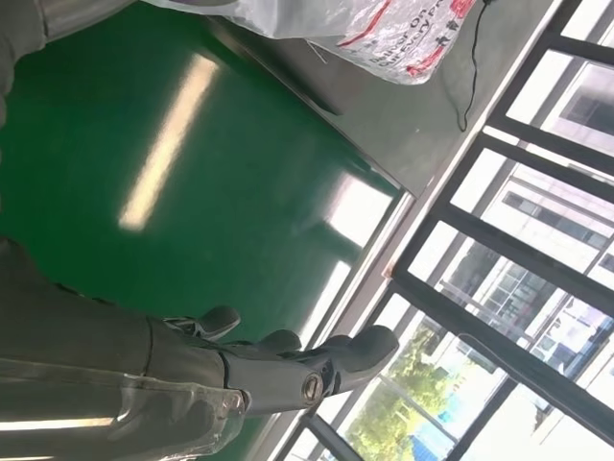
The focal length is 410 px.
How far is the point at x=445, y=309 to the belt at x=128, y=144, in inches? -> 96.1 in
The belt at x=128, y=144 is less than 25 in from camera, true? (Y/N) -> Y
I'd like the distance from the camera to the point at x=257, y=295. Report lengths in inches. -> 17.9 in
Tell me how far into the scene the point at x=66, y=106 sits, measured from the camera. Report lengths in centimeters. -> 22.5 cm
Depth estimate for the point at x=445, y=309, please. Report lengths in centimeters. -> 246.1 cm
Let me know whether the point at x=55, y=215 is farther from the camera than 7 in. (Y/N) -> Y
